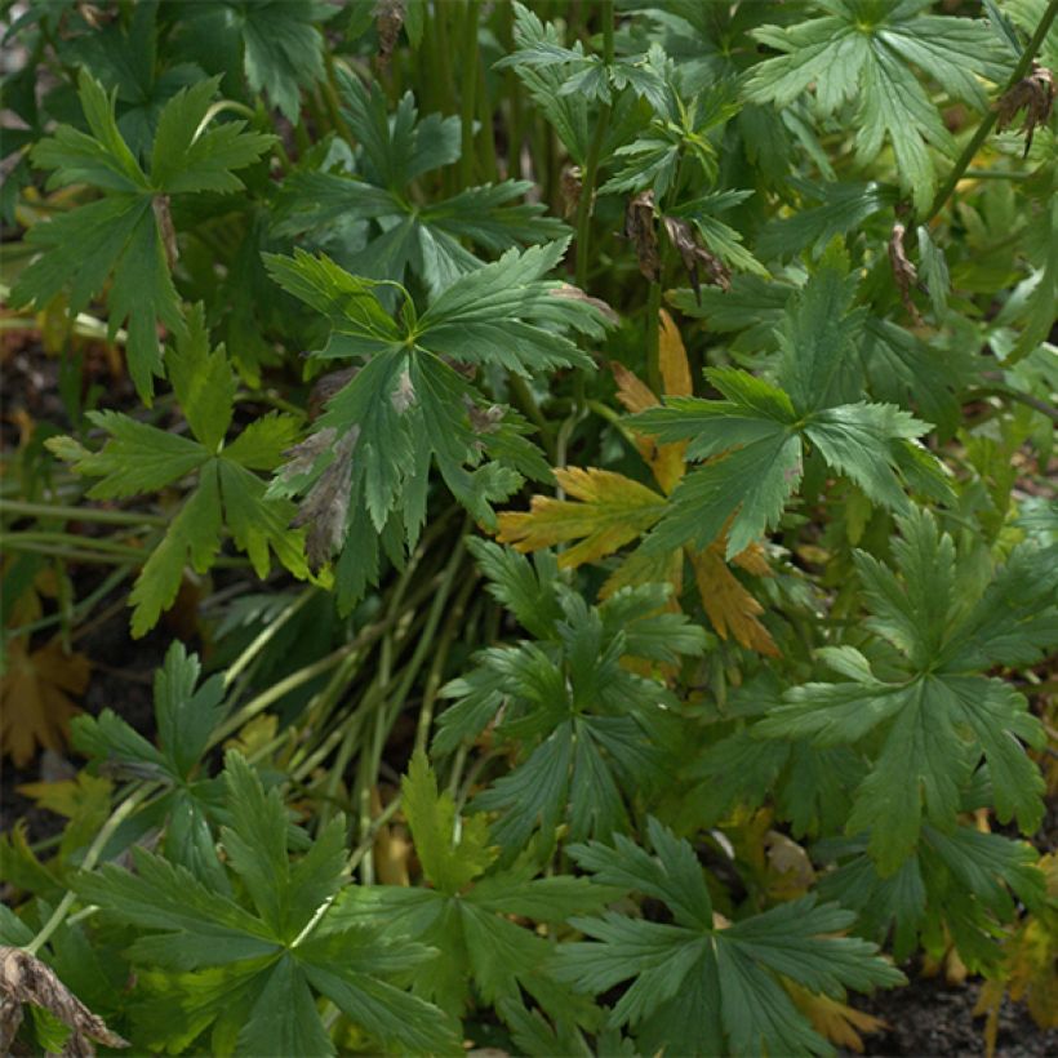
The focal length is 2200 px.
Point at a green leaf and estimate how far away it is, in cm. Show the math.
Pixel: (930, 693)
Endpoints: (887, 874), (951, 541)
Span in the image = sqrt((951 - 887)^2 + (874 - 541)^2) = 339 px
Physical span: about 10.5 cm
Depth = focal length * physical span / span in the image = 2200 * 10.5 / 339 = 68.1 cm
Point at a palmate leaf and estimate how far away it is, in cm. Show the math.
Pixel: (423, 398)
Endpoints: (310, 552), (552, 243)
Span in the image = sqrt((552 - 310)^2 + (552 - 243)^2) = 392 px
Physical span: about 12.0 cm
Depth = focal length * physical span / span in the image = 2200 * 12.0 / 392 = 67.3 cm
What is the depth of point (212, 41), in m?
0.81
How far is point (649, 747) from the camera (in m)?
0.72
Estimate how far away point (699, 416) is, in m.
0.68
